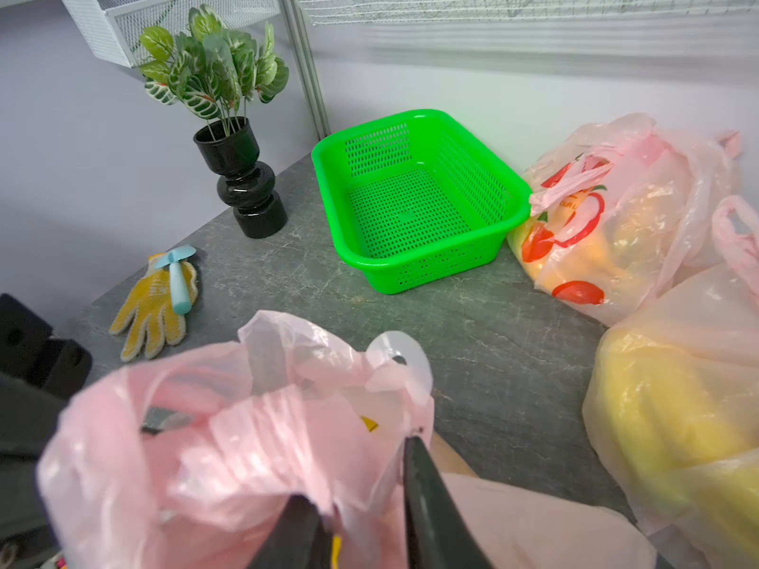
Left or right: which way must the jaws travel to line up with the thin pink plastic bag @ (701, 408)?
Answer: right
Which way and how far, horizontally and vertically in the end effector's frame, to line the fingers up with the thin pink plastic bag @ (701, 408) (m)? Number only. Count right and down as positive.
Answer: 0.239, 0.093
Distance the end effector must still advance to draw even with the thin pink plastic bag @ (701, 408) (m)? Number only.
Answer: 0.104
